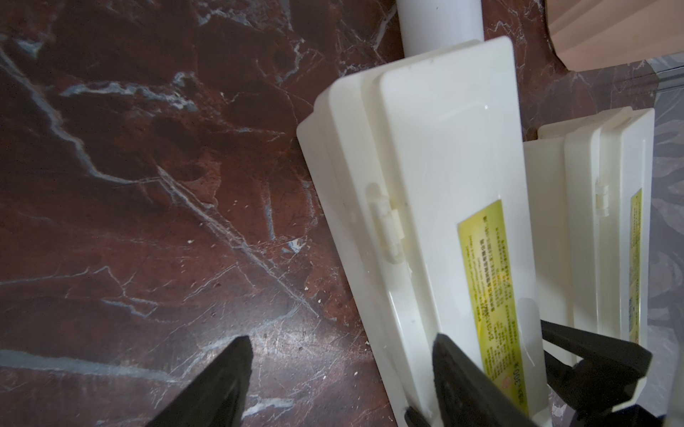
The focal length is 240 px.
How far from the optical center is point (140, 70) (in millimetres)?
126

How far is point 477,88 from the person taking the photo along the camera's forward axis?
0.111 m

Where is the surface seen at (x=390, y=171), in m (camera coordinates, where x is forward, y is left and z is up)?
(0.100, -0.021, 0.016)

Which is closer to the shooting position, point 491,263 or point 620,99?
point 491,263

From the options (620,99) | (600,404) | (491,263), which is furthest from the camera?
(620,99)

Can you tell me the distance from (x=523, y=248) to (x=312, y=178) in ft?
0.445

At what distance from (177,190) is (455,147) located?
15.0cm

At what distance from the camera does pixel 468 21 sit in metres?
0.169

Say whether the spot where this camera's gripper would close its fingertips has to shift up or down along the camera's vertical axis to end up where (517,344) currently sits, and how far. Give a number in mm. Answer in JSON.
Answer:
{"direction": "down", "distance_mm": 24}

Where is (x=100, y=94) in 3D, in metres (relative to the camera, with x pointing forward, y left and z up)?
(0.120, 0.120, 0.055)

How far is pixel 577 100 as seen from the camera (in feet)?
1.135

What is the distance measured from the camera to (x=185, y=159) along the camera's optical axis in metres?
0.138

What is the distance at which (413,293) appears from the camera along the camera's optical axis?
116 mm

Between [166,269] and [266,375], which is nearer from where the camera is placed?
[166,269]

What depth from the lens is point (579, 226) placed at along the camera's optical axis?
238mm

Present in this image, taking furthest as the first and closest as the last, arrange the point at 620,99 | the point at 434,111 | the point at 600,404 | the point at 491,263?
1. the point at 620,99
2. the point at 600,404
3. the point at 491,263
4. the point at 434,111

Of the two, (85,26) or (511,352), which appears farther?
(511,352)

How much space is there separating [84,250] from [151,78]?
9.1cm

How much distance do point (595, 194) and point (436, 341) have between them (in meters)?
0.245

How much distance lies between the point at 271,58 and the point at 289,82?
0.053ft

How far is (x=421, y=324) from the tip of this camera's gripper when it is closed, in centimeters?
4.9

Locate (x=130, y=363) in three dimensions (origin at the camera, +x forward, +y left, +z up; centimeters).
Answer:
(13.6, 11.9, -8.0)

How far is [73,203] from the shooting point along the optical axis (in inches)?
4.68

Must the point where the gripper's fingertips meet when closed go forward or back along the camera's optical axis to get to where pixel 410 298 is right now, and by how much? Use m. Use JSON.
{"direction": "forward", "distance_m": 0.021}

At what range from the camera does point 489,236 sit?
12.4 centimetres

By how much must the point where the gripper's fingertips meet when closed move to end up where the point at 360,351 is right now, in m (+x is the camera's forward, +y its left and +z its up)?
(0.114, -0.017, -0.063)

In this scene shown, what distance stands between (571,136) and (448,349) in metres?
0.248
